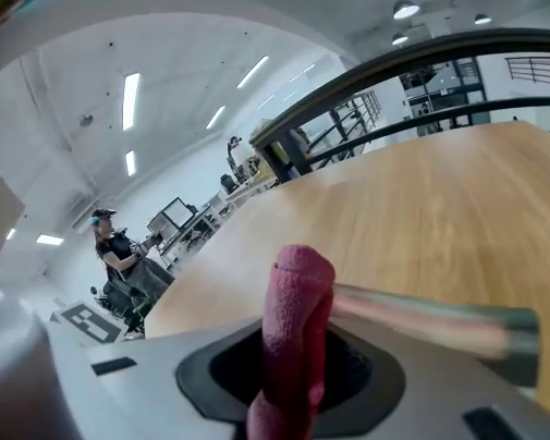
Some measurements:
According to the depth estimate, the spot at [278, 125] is 68 cm from the camera.
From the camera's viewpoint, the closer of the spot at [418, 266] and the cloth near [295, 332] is the cloth near [295, 332].
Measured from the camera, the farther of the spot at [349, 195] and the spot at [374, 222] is the spot at [349, 195].
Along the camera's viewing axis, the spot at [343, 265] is 20 cm out.
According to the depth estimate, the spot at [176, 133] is 511 cm from the camera.
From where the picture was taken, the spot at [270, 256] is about 32 cm away.
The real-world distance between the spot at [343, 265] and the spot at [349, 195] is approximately 18 cm.
